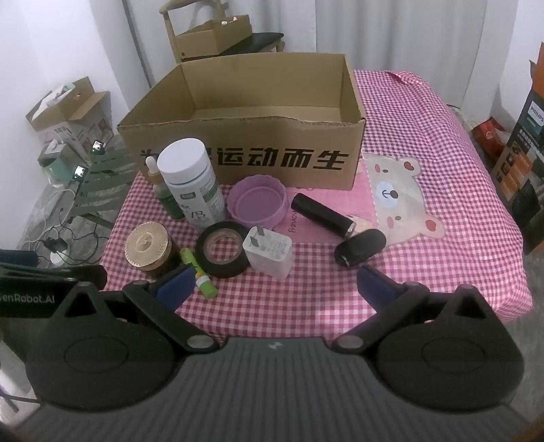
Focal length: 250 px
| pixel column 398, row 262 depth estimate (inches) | 10.1 |
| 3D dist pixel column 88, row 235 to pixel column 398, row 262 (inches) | 48.0 |
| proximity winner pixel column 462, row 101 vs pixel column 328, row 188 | pixel column 328, row 188 |
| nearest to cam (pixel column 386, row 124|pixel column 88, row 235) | pixel column 386, row 124 |
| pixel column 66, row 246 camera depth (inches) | 34.6 |
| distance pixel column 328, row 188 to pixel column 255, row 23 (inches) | 50.1 |
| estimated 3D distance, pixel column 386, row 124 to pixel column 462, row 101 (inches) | 52.6 |
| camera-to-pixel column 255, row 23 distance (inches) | 44.2 |
